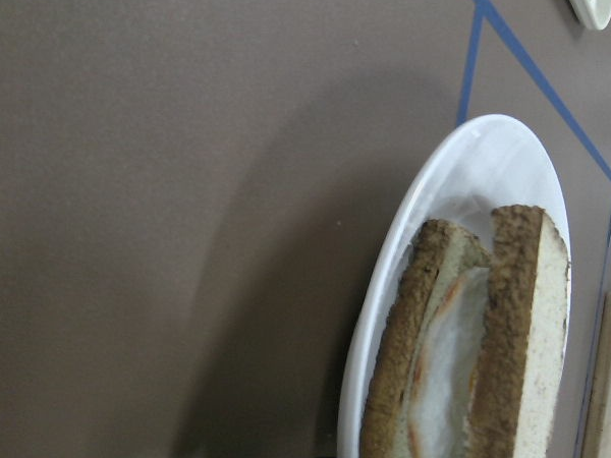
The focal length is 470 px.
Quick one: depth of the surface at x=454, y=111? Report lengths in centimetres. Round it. 22
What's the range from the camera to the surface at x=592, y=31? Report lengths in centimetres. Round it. 39
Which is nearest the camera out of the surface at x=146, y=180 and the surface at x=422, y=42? surface at x=146, y=180
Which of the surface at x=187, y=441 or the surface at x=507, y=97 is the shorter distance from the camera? surface at x=187, y=441
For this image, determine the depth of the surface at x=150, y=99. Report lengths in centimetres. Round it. 11
